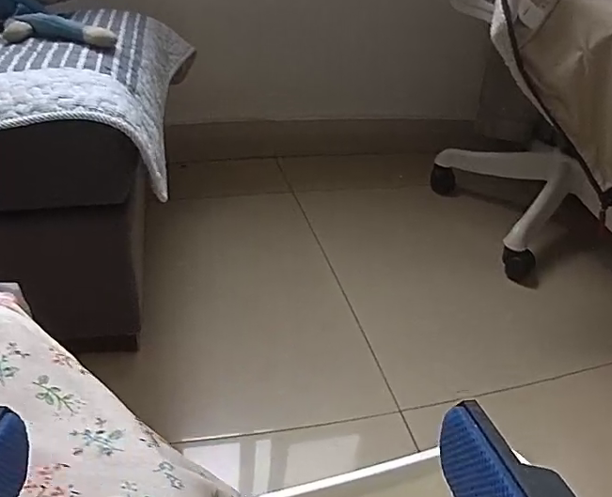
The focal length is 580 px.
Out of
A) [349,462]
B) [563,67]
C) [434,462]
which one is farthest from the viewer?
[563,67]

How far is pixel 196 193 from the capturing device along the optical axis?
3.851ft

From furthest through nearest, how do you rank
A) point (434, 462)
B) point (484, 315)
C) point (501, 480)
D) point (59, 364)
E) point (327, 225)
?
point (327, 225)
point (484, 315)
point (59, 364)
point (434, 462)
point (501, 480)

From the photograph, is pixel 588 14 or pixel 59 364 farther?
pixel 588 14

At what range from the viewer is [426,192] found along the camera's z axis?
49.35 inches

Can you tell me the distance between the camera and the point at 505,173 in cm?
120.4

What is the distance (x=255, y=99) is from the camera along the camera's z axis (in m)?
1.262

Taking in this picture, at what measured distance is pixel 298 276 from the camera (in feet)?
3.182

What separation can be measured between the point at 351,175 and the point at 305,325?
518mm

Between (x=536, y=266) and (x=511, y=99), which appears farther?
(x=511, y=99)

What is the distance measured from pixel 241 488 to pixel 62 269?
1.113 feet

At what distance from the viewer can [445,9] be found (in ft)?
4.116

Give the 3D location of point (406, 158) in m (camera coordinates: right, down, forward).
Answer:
(0.247, -0.219, 1.395)

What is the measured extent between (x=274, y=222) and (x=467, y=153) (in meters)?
0.469

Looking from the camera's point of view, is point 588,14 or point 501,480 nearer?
point 501,480

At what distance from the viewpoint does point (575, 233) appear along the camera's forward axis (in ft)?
3.851

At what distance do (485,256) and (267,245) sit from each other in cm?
41.2

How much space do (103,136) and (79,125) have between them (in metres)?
0.029

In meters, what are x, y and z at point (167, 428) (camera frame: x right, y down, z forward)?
(-0.169, 0.226, 0.685)

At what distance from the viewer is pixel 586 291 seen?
3.293 feet

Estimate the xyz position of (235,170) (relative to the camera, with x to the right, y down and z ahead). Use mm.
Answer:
(-154, -172, 1268)

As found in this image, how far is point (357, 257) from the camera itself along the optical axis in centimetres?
103.3

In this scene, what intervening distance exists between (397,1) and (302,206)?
20.51 inches
